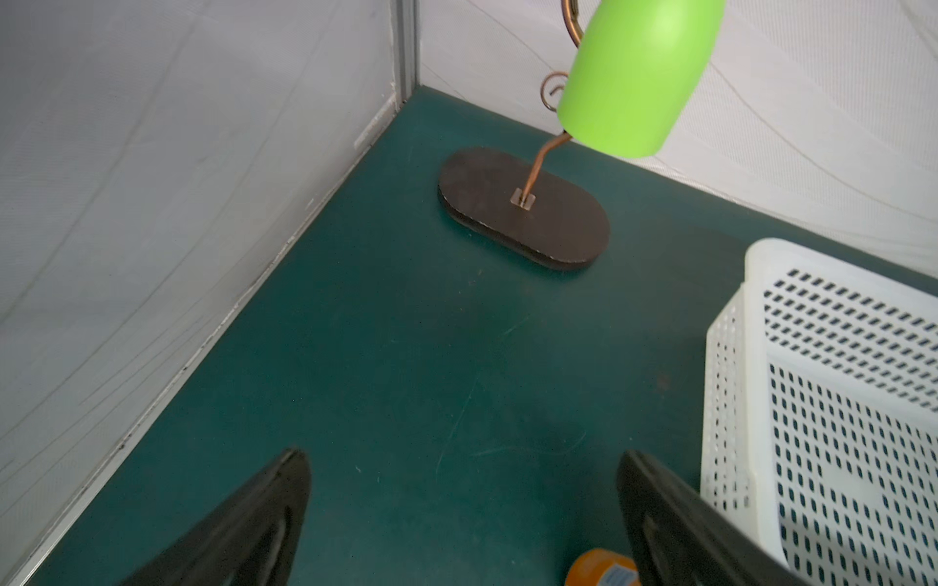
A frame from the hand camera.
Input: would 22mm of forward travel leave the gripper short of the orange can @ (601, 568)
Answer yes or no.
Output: yes
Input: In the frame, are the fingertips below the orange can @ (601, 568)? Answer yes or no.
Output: no
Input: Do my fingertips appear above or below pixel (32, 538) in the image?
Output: above
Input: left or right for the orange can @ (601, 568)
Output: right
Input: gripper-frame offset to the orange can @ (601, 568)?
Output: right: 90mm / down: 166mm / forward: 51mm
